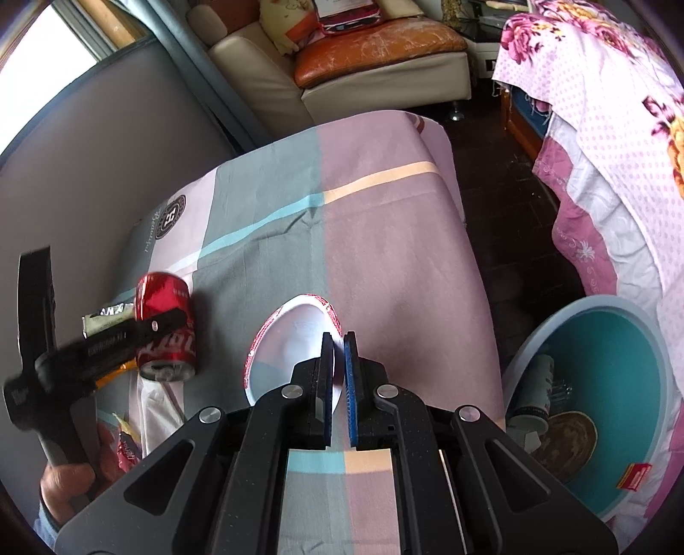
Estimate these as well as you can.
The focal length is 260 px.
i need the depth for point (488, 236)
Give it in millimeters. 666 mm
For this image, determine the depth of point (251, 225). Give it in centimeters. 25.3 cm
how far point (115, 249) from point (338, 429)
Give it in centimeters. 63.8 cm
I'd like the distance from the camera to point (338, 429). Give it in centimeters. 14.1 cm
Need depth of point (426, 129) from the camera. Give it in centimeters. 29.6 cm
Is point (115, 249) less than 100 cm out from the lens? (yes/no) yes
